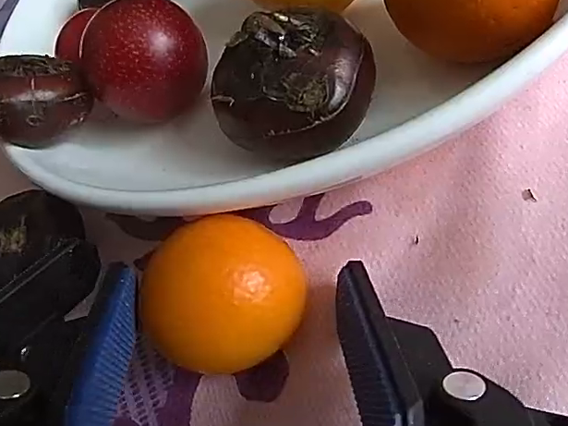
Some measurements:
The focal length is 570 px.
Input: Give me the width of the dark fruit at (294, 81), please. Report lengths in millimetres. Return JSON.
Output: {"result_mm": 39}
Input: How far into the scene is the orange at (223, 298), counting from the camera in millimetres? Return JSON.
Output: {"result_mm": 111}
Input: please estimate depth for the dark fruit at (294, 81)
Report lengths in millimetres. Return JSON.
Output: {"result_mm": 131}
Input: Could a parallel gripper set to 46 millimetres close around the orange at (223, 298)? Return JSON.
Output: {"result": true}
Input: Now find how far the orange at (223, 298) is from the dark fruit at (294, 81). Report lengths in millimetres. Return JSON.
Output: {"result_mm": 52}
